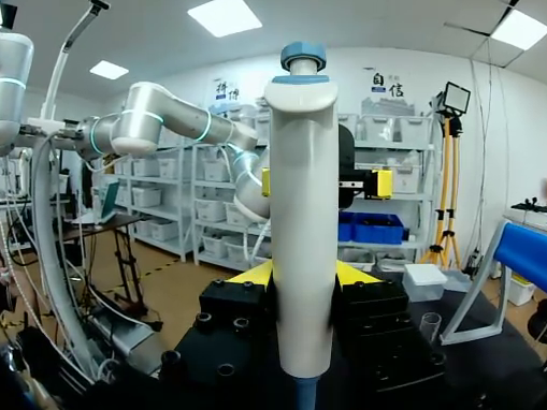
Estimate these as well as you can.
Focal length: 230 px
camera to the pipette located at [303, 231] longer than camera to the surface at [392, 140]?
No.
What's the depth of the surface at [265, 27] in this frame? No need to be exact.
~1.9 meters.
Range to the surface at [137, 55]? No need to be exact.
~2.2 meters.
Please report the distance between the lens and the surface at [479, 78]. No need to be exact.
~1.5 meters.
How far apart are the pipette located at [303, 231] and the surface at [474, 166] in real space, point to point? No need to be exact.
~2.8 meters.
What's the depth to the surface at [321, 5]? No need to be exact.
~1.4 meters.
Compute the depth of the surface at [474, 166] in camera coordinates. No need to be exact.
~1.7 meters.
